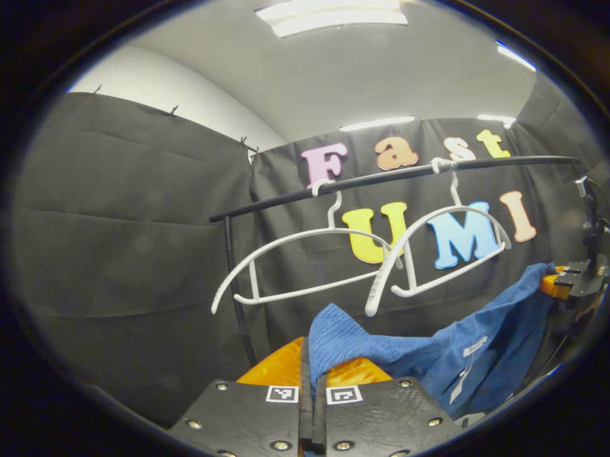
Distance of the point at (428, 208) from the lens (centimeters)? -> Roughly 83.9 centimeters.
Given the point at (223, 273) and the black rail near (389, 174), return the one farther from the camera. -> The point at (223, 273).
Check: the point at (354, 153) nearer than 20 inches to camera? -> No.
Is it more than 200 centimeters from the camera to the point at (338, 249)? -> No.
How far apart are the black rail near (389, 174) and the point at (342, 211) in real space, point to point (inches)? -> Roughly 28.5 inches.
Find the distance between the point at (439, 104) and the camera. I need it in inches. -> Roughly 67.1 inches.
